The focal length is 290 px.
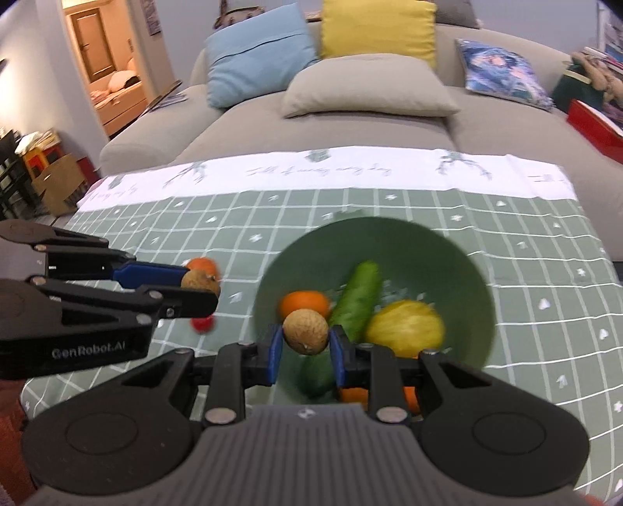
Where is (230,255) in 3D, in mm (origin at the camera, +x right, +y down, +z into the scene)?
(-108, -9, 393)

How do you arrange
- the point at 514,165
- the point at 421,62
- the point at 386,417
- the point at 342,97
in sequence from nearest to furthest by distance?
the point at 386,417 < the point at 514,165 < the point at 342,97 < the point at 421,62

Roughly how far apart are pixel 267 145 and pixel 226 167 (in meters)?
0.113

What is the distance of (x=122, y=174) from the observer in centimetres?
69.7

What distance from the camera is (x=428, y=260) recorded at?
0.271 meters

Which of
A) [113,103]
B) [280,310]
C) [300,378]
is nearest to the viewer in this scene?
[300,378]

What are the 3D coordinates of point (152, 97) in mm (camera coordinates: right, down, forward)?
(-1612, -1702, 2356)

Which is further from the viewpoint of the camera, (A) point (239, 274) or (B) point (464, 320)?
(A) point (239, 274)

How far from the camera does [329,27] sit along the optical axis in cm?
83.9

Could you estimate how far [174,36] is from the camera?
1100mm

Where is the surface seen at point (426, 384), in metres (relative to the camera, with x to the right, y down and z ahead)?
(0.035, 0.036, 0.076)

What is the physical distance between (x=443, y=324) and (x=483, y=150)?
18.61 inches

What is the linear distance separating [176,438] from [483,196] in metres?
0.500

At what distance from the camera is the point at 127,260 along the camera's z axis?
157mm

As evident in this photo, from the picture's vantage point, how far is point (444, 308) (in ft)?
0.865

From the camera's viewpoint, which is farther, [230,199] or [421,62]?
[421,62]

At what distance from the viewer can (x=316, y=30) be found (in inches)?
35.38

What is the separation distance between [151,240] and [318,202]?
11.40 inches

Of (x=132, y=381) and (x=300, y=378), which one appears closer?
(x=132, y=381)

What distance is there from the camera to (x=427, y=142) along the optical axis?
0.563 meters

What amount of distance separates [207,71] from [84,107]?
1.453 meters

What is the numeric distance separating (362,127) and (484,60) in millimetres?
627

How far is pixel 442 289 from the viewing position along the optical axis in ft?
0.871
